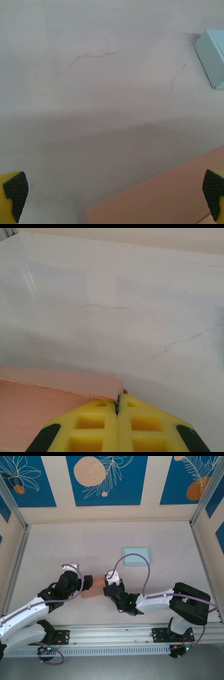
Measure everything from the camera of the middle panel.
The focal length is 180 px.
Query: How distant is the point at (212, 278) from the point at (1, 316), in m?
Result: Close to 0.416 m.
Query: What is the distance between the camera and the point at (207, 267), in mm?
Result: The camera is 409 mm from the point at (207, 267).
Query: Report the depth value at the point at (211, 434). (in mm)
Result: Close to 180 mm.
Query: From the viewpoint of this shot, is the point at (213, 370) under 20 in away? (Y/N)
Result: Y
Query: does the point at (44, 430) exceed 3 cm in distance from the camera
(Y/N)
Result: Y
